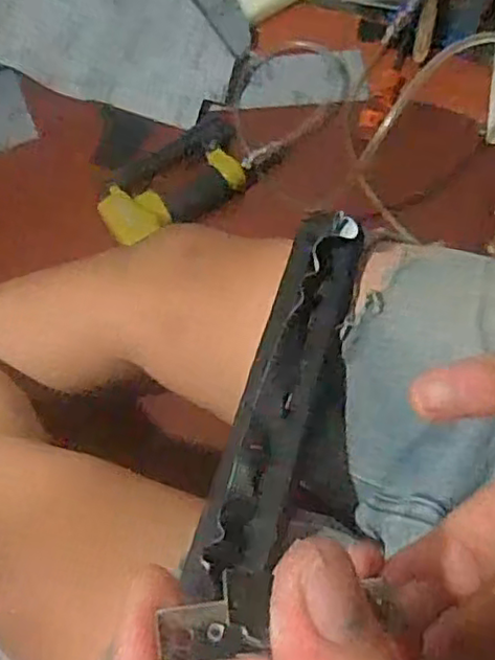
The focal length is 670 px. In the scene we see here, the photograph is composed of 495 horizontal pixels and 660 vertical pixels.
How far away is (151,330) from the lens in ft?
1.70

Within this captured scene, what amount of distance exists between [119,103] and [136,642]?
793 mm

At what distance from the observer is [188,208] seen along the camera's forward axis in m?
0.80

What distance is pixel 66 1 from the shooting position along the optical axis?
0.90m

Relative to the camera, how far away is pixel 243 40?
0.86 meters

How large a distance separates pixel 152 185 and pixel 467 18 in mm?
489

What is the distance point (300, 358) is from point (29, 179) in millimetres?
529

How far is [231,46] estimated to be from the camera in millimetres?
852

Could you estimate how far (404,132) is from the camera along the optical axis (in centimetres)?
83.1

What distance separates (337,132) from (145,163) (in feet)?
0.78

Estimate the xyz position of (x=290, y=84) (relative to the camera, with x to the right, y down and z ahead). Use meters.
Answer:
(0.055, -0.327, 0.859)

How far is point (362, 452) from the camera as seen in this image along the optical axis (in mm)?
459

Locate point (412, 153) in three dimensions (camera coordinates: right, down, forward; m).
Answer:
(0.203, -0.223, 0.826)

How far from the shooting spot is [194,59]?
2.768 ft

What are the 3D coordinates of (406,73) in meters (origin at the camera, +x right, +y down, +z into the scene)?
(0.210, -0.345, 0.875)

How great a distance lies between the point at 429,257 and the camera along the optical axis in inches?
18.83
